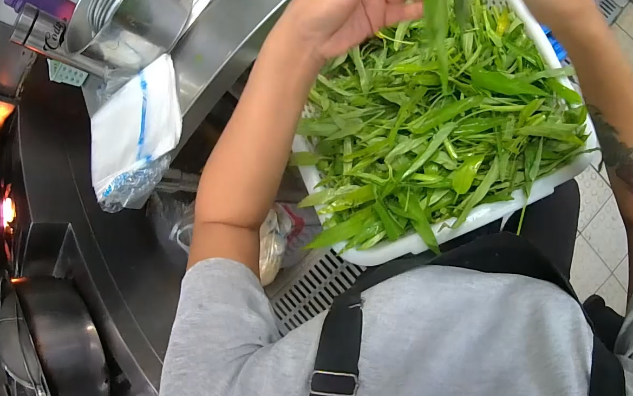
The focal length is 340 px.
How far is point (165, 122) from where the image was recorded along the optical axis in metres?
0.394

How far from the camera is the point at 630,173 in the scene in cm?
18.1

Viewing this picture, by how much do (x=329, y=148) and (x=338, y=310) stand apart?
21.9cm

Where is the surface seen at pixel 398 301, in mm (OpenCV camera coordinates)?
(63, 82, 250)

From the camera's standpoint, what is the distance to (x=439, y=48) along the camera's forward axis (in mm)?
204

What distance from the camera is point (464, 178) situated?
1.016ft

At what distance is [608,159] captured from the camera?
0.202 m

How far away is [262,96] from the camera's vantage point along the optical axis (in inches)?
10.24

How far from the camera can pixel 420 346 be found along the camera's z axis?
211mm

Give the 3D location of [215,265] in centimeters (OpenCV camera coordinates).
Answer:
(-8.8, 5.8, 27.7)

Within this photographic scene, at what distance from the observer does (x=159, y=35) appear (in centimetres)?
41.0

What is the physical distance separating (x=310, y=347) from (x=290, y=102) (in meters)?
0.190

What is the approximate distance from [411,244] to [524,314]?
6.13 inches

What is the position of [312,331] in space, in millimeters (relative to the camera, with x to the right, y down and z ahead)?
(-5, 100, 238)

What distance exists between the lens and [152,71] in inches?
16.42
